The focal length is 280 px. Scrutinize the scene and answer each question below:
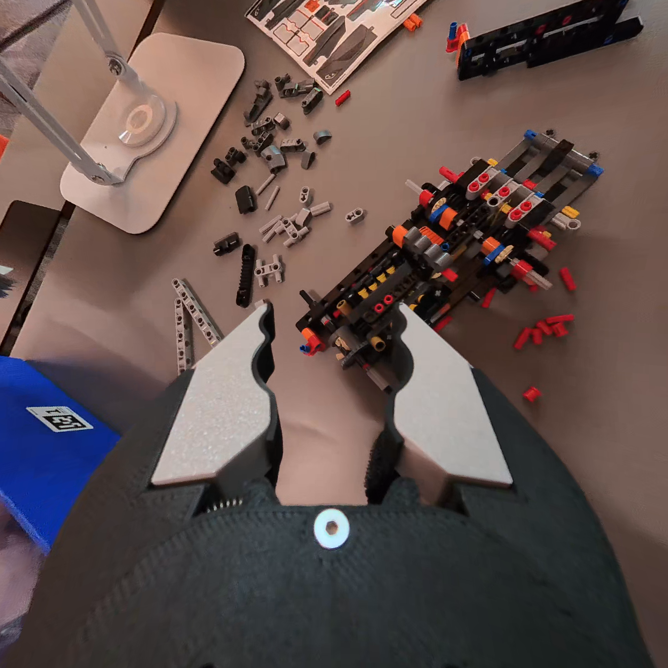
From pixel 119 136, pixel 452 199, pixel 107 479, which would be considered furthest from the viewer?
pixel 119 136

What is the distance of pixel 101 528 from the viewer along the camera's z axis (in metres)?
0.053

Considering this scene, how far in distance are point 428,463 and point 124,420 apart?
0.957 ft

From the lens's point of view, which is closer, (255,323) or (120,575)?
(120,575)

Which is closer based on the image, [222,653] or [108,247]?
[222,653]

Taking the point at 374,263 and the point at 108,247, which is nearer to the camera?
the point at 374,263

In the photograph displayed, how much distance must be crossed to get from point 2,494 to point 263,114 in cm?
34.1

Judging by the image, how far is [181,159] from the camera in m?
0.289

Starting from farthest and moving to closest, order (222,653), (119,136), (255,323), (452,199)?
(119,136), (452,199), (255,323), (222,653)

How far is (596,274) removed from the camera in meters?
0.184

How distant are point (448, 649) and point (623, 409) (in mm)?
206

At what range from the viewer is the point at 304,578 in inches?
1.71

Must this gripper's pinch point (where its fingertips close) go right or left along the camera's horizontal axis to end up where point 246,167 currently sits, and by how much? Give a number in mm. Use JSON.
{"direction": "left", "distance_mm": 84}

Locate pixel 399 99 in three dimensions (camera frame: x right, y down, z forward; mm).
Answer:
(57, -202, 242)

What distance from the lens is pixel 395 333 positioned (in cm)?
12.4

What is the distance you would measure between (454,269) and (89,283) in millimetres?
358

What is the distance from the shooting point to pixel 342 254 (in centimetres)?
23.1

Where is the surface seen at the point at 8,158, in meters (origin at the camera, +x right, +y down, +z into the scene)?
(-0.431, -0.233, 0.371)

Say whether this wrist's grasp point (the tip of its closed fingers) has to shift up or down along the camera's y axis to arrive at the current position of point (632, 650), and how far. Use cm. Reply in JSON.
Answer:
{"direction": "down", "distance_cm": 6.1}

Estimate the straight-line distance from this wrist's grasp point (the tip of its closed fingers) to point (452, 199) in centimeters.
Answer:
11.7

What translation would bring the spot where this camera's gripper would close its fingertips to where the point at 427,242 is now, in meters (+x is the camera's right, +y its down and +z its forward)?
(0.052, -0.036, 0.006)

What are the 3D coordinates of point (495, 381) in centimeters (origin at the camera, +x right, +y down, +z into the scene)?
(10.8, 3.2, 18.8)

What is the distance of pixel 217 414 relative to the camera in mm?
75

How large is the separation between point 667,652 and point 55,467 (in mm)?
363

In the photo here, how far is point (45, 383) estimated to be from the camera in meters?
0.275

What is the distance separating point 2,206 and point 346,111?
0.447 m

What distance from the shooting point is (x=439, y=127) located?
0.749 feet
